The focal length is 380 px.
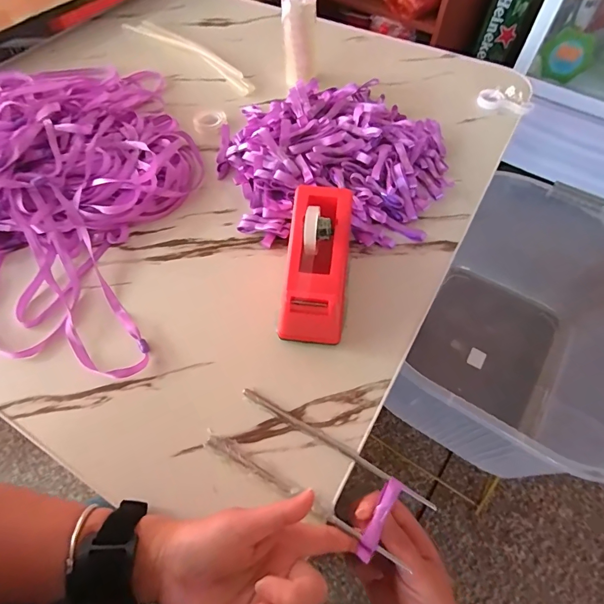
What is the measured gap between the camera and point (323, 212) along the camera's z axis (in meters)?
0.363

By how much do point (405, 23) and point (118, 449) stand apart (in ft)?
5.363

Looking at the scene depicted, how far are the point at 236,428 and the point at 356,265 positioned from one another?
21.3 cm

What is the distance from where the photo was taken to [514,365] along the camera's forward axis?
0.846m

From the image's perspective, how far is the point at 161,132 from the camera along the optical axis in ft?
1.674

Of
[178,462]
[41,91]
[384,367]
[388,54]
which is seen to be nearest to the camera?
[178,462]

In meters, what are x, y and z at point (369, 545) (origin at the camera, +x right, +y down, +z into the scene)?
(0.050, 0.181, 0.281)

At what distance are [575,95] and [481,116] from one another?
104.7 centimetres

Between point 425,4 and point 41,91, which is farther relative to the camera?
point 425,4

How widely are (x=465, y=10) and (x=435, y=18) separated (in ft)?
0.755

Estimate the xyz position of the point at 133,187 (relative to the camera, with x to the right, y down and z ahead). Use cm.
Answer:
(-19.5, -13.2, 43.4)

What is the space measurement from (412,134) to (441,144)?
0.178 feet

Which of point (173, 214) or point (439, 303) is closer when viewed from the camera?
point (173, 214)

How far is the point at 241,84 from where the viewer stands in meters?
0.602

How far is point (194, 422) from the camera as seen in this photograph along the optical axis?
33.1 cm

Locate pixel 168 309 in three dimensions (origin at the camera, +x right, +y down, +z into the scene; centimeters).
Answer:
(-14.0, 0.8, 39.4)

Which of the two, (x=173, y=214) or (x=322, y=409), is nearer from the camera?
(x=322, y=409)

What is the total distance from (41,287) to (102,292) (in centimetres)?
6.5

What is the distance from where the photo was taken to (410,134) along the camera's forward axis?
0.493m

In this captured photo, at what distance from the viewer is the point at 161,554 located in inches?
9.78

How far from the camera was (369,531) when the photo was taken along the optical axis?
0.285 meters

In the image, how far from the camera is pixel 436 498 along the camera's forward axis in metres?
0.969

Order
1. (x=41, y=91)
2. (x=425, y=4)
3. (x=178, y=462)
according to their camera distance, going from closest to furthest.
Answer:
(x=178, y=462), (x=41, y=91), (x=425, y=4)
